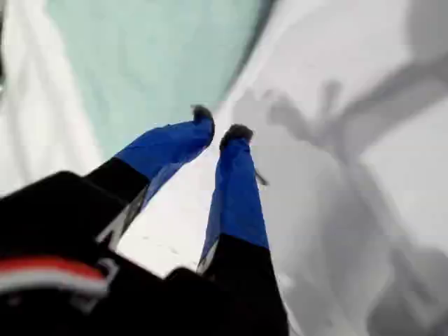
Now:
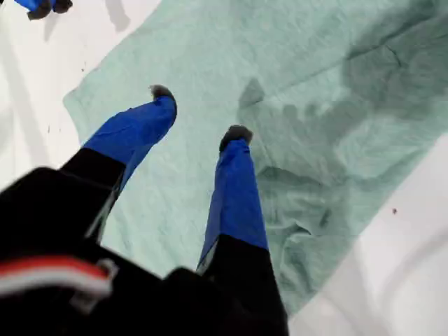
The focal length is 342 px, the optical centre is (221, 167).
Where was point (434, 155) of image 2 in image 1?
out of view
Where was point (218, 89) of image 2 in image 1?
out of view
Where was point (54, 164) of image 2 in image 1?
[34, 112]
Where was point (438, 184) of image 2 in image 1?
out of view
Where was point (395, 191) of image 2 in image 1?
out of view
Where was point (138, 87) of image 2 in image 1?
out of view
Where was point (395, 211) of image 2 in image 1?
out of view
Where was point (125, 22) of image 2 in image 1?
out of view
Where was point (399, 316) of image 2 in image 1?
out of view
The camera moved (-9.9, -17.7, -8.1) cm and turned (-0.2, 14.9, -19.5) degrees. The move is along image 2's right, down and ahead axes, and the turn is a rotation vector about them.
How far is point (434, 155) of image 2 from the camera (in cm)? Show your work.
In image 1: out of view, so can't triangulate
Estimated depth ≈ 20.8 cm
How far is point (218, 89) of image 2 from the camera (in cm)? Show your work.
In image 1: out of view, so can't triangulate
Estimated depth ≈ 29.7 cm
